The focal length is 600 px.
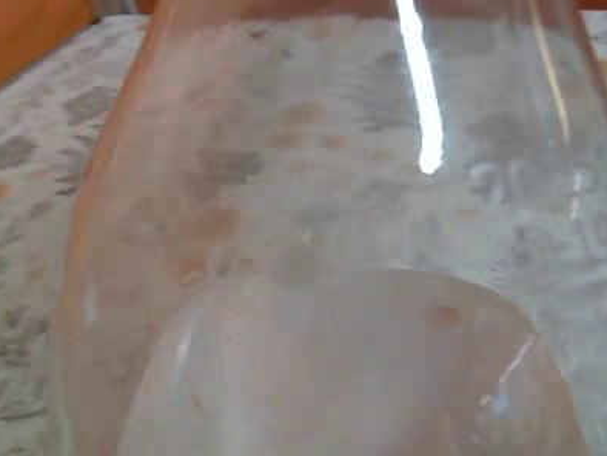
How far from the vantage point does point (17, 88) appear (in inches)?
24.22

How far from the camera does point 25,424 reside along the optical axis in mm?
291

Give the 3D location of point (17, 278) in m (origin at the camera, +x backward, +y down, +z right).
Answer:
(-0.379, 0.031, -0.175)

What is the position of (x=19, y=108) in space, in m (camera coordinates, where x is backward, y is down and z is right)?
(-0.578, -0.112, -0.265)

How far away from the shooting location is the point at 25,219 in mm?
429

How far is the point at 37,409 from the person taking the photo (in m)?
0.297

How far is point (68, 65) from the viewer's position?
64.3 cm

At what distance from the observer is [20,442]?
0.284 m

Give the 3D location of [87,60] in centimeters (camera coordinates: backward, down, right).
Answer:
(-64.6, -17.6, -22.7)

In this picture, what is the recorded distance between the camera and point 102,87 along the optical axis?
58.6 centimetres

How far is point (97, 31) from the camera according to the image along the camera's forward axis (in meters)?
0.710

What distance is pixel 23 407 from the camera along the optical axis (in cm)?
30.0
